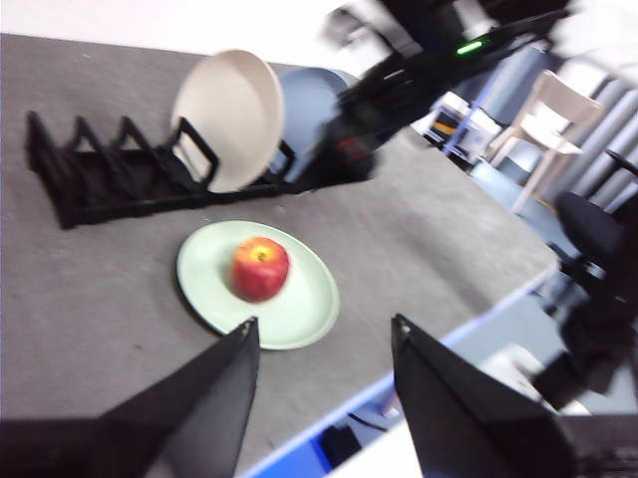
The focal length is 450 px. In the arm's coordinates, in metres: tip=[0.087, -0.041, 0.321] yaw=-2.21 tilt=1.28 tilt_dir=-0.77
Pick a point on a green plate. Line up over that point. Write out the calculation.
Green plate: at (302, 313)
Spot straight below the gripper: below the picture
Gap right in the picture ≈ 0.103 m
Gap up in the picture ≈ 0.299 m
Picture right, in the arm's axes = (cos(yaw), sin(yaw)) = (cos(-2.21), sin(-2.21)) = (-0.597, -0.803)
Picture up, in the arm's axes = (-sin(yaw), cos(yaw)) = (0.803, -0.597)
Move = gap right × picture right + gap up × picture up = 0.103 × (-0.597, -0.803) + 0.299 × (0.803, -0.597) = (0.179, -0.261) m
New position = tip + move = (0.087, -0.041) + (0.179, -0.261) = (0.266, -0.302) m
Distance to move = √(0.179² + (-0.261)²) = 0.316 m
Already lined up (within 0.02 m)? 0.316 ≥ 0.02, so no
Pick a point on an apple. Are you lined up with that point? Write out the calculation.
Apple: at (260, 266)
Spot straight below the gripper: below the picture
Gap right in the picture ≈ 0.029 m
Gap up in the picture ≈ 0.292 m
Picture right, in the arm's axes = (cos(yaw), sin(yaw)) = (cos(-2.21), sin(-2.21)) = (-0.597, -0.803)
Picture up, in the arm's axes = (-sin(yaw), cos(yaw)) = (0.803, -0.597)
Move = gap right × picture right + gap up × picture up = 0.029 × (-0.597, -0.803) + 0.292 × (0.803, -0.597) = (0.217, -0.198) m
New position = tip + move = (0.087, -0.041) + (0.217, -0.198) = (0.304, -0.239) m
Distance to move = √(0.217² + (-0.198)²) = 0.294 m
Lined up (within 0.02 m)? 0.294 ≥ 0.02, so no
